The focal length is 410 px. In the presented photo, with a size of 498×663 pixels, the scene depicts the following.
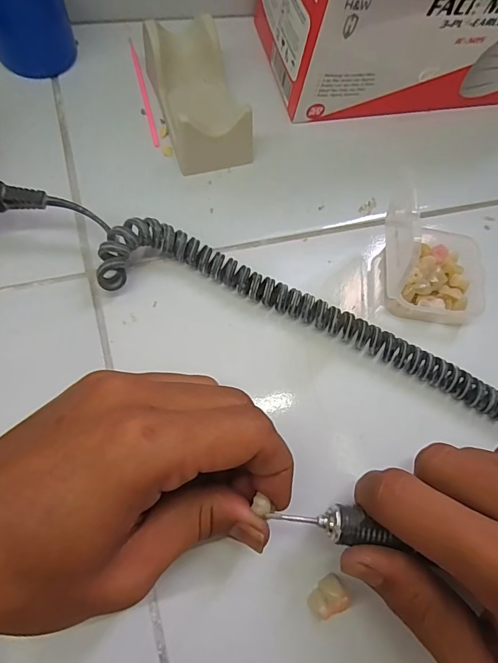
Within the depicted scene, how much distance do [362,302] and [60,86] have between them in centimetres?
23.9

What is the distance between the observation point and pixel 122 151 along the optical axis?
26.1cm

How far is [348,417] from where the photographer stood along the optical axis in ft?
0.733

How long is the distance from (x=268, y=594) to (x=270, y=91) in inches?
12.27

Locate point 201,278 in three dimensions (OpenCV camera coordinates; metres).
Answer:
(-0.027, -0.031, 0.240)

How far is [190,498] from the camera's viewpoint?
6.70 inches

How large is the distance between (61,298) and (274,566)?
17.5 cm

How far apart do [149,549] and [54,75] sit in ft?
0.951

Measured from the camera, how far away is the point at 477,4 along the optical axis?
0.234 meters

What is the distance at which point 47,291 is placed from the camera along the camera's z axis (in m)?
0.224

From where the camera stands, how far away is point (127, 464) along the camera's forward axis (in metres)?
0.130

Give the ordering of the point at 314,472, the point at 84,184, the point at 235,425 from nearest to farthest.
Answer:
the point at 235,425, the point at 314,472, the point at 84,184

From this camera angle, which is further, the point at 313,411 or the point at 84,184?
the point at 84,184

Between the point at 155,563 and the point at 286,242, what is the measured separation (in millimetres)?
185

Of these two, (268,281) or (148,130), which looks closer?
(268,281)

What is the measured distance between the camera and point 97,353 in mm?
216

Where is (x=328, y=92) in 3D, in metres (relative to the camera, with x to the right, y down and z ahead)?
(0.052, -0.154, 0.268)

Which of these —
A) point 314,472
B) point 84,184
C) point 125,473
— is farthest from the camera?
point 84,184

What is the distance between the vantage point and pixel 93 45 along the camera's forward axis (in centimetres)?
28.5

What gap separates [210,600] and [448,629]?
0.099 meters

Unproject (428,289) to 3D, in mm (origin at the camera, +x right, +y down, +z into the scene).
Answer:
(108, -25, 247)

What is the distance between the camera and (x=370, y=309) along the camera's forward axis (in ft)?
0.814

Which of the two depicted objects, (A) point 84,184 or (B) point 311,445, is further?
(A) point 84,184
